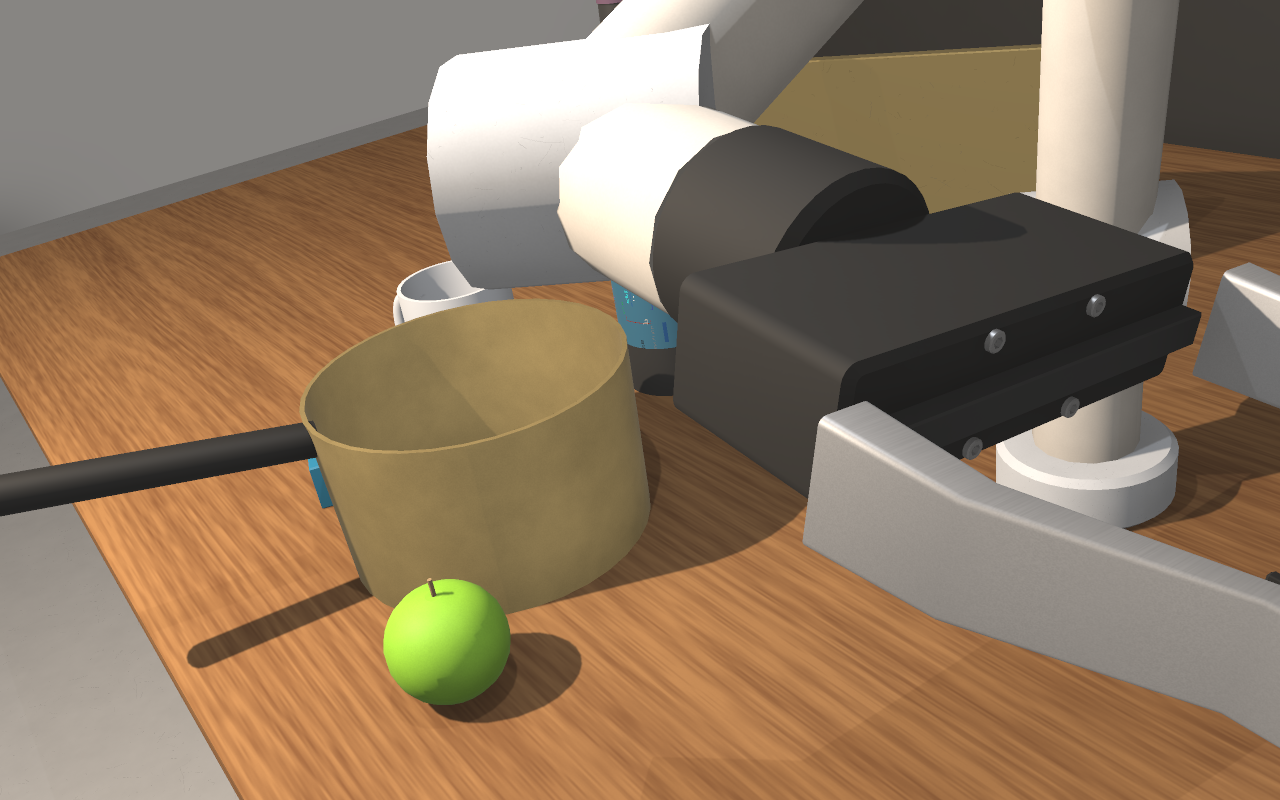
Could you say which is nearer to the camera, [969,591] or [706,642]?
[969,591]

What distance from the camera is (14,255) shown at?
4.894ft

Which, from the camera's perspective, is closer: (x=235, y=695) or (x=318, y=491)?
(x=235, y=695)

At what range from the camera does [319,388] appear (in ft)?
2.33

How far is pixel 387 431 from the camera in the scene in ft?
2.55

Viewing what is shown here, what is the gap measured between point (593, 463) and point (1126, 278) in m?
0.42

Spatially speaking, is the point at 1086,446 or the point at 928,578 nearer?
the point at 928,578

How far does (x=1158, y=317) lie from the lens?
266 mm

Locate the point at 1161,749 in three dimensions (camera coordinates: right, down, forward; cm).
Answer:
(22.9, 15.4, 50.2)

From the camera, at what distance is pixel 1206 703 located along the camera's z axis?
174mm

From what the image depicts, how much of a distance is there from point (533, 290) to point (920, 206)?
0.83 meters

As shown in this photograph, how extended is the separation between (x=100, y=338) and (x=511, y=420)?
0.58 metres

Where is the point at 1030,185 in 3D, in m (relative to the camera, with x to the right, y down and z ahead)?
(0.306, -0.168, 0.894)

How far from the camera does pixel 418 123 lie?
16.400ft

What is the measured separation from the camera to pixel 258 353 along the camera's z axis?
106.6cm

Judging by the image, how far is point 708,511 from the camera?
720 mm

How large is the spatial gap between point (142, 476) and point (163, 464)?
0.040ft
